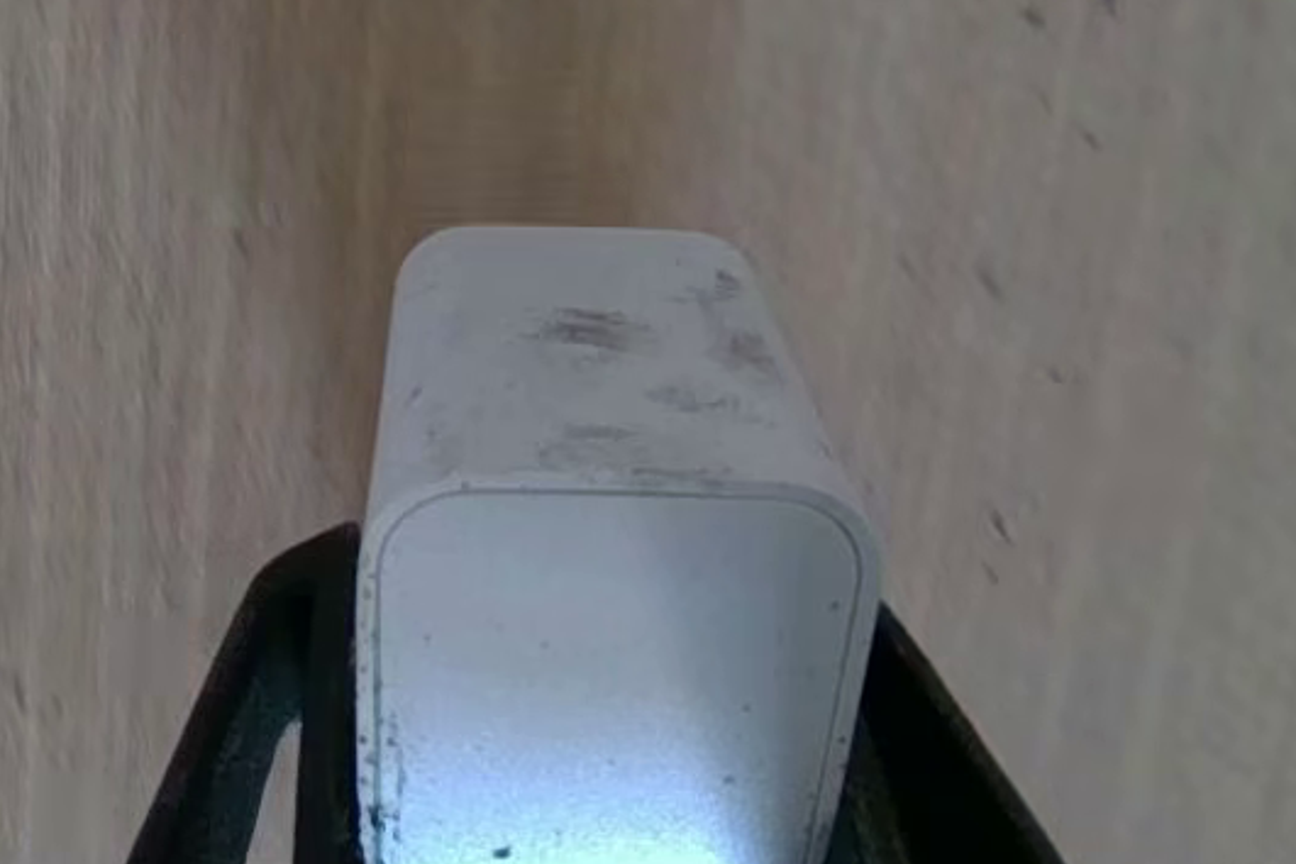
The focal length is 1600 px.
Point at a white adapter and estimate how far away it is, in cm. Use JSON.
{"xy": [623, 543], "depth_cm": 9.1}
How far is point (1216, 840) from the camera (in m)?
0.180
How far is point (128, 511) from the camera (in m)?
0.174
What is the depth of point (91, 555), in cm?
17.6
